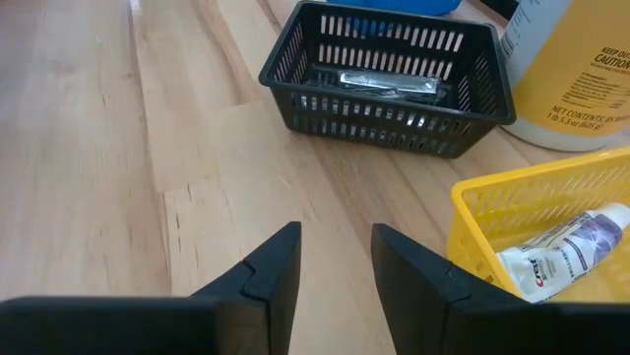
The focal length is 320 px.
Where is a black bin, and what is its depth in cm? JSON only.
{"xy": [338, 35], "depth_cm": 27.1}
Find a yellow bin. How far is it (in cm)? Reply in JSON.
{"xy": [513, 203], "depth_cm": 16.9}
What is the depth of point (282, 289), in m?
0.069
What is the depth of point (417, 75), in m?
0.261
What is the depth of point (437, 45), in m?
0.260
